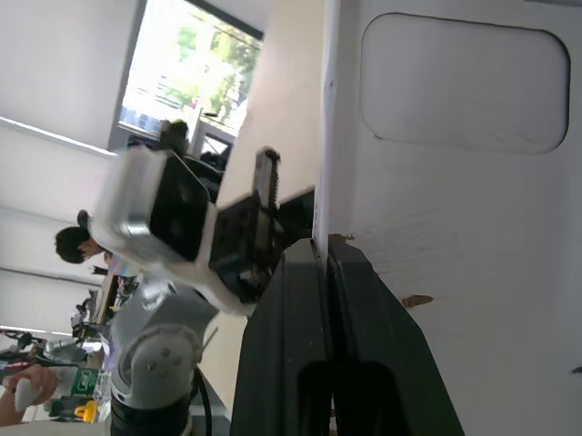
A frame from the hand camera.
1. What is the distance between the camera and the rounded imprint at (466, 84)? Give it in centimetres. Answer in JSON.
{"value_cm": 13.1}
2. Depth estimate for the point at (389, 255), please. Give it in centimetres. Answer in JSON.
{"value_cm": 11.4}
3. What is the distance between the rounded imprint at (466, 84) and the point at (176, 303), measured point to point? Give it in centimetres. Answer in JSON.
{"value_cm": 19.8}
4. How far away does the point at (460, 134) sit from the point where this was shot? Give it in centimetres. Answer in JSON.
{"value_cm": 12.7}
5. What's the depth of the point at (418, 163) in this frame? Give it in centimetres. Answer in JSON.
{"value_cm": 12.2}
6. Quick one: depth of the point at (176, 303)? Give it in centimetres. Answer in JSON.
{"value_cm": 23.0}
